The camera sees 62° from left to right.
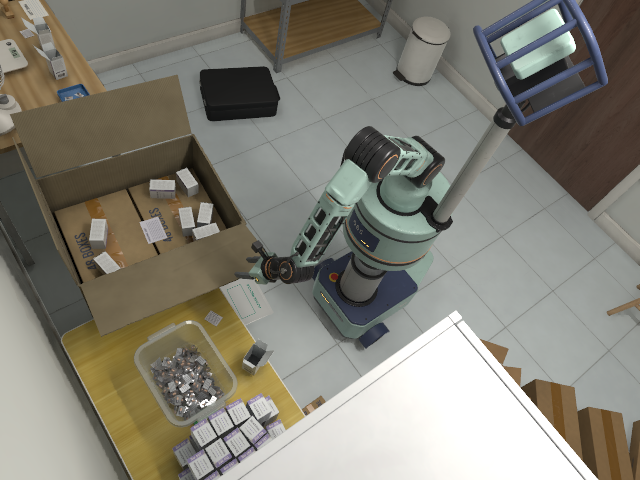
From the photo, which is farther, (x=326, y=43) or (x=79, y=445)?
(x=326, y=43)

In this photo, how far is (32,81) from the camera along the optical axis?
2.01 metres

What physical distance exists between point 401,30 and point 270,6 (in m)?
0.96

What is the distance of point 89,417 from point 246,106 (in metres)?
1.96

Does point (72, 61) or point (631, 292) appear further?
point (631, 292)

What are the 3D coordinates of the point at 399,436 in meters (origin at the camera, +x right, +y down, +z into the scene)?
(0.108, 0.268, 0.721)

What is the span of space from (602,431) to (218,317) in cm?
184.6

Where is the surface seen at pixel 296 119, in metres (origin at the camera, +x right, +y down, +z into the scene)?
(-0.143, -0.735, 3.229)

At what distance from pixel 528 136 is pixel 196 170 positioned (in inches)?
88.01

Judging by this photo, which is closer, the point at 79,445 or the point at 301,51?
the point at 79,445

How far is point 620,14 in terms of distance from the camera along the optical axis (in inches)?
103.17

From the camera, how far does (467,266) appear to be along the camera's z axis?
288.6 cm

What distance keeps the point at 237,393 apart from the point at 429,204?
871 mm

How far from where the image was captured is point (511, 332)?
2.72 meters

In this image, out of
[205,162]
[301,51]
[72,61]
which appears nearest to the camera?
[205,162]

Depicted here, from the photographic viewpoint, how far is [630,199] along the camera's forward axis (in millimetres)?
2993

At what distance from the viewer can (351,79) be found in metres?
3.51

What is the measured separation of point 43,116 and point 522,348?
235.0 centimetres

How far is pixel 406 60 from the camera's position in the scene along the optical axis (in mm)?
3481

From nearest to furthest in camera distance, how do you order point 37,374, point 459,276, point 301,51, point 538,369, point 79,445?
point 37,374
point 79,445
point 538,369
point 459,276
point 301,51

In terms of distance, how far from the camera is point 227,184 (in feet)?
9.46

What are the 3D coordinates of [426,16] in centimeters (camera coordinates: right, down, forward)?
(72.6, -152.3, 360.9)

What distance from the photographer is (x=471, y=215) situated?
10.107ft
